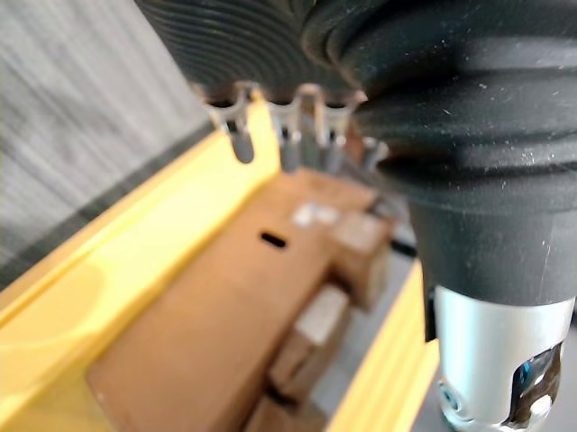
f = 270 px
Along the camera's viewing axis, the spot at pixel (x=485, y=216) is 52mm out.
The spot at pixel (x=444, y=328) sits 70mm from the camera.
Subtracting the depth of the spot at pixel (x=278, y=35) from that of the spot at pixel (x=359, y=244) gives 430mm.
The estimated depth of the spot at pixel (x=29, y=306) from the camera is 413mm.
The depth at the spot at pixel (x=41, y=370) is 453mm.
The camera is separated from the spot at pixel (x=291, y=360) by 454mm.
Measured point to point, the spot at pixel (x=278, y=35) and the spot at pixel (x=444, y=328) are 89mm apart.
